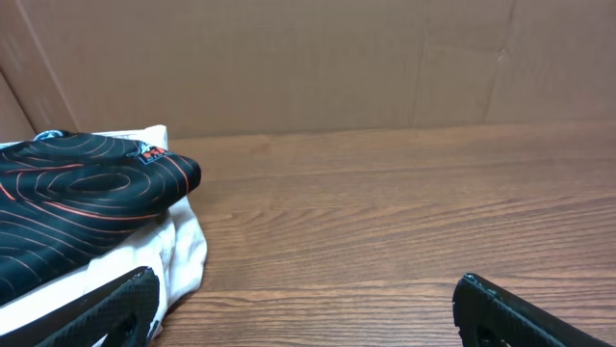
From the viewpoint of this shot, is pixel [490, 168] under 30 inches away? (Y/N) Y
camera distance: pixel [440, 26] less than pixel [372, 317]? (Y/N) N
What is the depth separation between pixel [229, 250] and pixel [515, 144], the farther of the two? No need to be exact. Around 8 inches, I think.
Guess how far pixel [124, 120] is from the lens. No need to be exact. It's roughly 24 inches from the lens.
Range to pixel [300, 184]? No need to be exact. Close to 18 inches.
